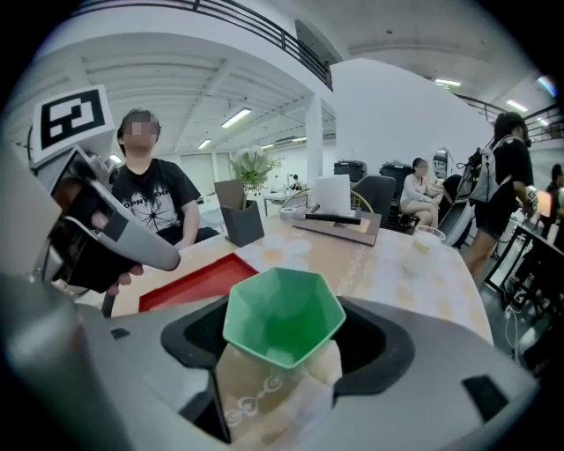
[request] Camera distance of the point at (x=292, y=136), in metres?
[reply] 4.264 metres from the camera.
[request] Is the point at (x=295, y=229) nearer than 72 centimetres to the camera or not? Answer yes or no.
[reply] Yes
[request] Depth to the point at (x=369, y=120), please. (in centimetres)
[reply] 185.8 centimetres from the camera.
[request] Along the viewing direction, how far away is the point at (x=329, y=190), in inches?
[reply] Maybe 13.3 inches.
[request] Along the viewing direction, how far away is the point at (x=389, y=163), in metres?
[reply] 1.643 metres or so.
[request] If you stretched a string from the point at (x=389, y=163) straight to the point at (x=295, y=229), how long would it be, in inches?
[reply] About 91.7 inches, straight-line.
